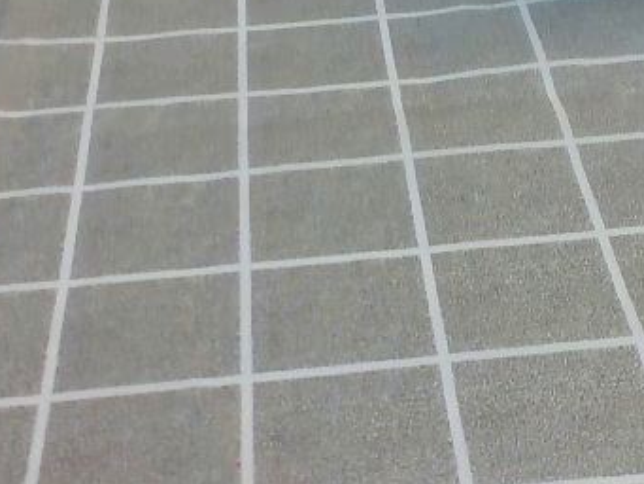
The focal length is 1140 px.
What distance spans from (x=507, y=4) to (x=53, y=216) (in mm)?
170

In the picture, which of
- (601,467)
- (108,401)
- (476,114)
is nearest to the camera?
(601,467)

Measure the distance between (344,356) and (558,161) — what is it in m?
0.094

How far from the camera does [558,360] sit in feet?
0.910

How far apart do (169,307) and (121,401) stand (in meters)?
0.032

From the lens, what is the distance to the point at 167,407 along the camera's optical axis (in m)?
0.277

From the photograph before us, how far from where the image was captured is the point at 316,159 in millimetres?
340

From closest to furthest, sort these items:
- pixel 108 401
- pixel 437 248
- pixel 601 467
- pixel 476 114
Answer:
pixel 601 467, pixel 108 401, pixel 437 248, pixel 476 114

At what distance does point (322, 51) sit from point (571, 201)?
0.107 metres

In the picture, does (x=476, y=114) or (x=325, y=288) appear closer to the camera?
(x=325, y=288)

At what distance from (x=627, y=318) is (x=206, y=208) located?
121 millimetres

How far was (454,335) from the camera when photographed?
0.286 meters

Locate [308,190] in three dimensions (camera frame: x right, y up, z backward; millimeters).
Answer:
(-4, 15, -330)

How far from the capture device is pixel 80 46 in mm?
393

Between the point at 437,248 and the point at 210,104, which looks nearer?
the point at 437,248

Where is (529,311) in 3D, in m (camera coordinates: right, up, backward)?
(0.053, -0.018, -0.290)

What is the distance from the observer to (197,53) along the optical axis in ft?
1.262

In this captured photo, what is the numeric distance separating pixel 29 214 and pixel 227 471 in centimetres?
11.1

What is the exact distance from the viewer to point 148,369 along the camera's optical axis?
28.6cm

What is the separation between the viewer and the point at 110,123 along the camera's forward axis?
361 millimetres

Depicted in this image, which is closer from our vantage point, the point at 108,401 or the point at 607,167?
the point at 108,401

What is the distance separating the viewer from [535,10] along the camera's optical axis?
38.9 centimetres

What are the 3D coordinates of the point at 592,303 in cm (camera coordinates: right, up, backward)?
(6.9, -1.6, -29.0)
